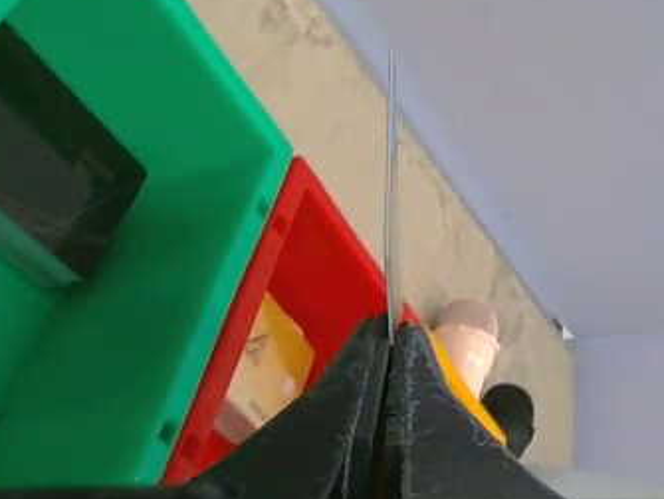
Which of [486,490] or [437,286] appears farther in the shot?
[437,286]

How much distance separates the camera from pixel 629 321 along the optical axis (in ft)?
2.807

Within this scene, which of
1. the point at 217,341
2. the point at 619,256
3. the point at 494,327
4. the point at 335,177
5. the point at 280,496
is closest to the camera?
the point at 280,496

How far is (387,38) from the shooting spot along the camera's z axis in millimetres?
554

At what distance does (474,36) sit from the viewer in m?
0.538

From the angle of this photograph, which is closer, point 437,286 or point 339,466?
point 339,466

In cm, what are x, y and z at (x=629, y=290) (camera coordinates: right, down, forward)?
(31.7, 4.4, 79.6)

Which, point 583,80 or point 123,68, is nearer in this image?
point 123,68

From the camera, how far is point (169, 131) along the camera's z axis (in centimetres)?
29.1

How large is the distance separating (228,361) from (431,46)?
368 millimetres

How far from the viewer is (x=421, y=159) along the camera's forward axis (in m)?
0.592

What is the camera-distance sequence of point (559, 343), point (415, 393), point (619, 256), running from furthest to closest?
point (559, 343), point (619, 256), point (415, 393)

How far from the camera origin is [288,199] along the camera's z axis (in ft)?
0.970

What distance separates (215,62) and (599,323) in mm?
708

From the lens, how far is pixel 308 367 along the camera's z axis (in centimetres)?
37.7

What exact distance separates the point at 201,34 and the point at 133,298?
3.61 inches

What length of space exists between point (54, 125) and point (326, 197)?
0.103m

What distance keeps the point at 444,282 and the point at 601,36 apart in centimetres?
21.8

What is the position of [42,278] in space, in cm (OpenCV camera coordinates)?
(-10.1, 1.0, 28.6)

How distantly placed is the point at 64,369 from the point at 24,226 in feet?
0.157

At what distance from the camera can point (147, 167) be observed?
30.6 centimetres

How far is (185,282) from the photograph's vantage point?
263 millimetres

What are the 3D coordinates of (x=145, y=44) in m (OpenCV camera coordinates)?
(-0.061, -0.068, 0.262)
